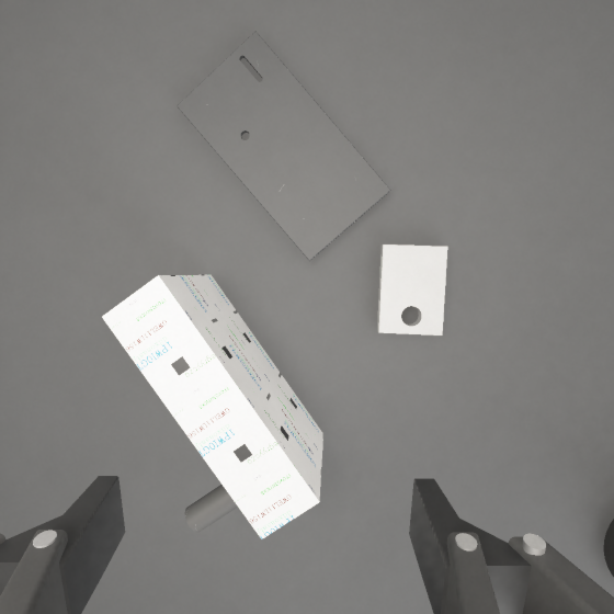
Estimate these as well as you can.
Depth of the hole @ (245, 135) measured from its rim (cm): 0.5 centimeters
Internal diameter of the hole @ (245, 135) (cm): 0.7 centimeters
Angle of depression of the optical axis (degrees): 84 deg
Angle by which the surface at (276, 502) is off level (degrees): 0 deg
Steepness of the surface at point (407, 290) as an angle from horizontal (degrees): 0 deg
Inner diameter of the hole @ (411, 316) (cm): 1.6 centimeters
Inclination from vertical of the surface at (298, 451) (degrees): 0 deg
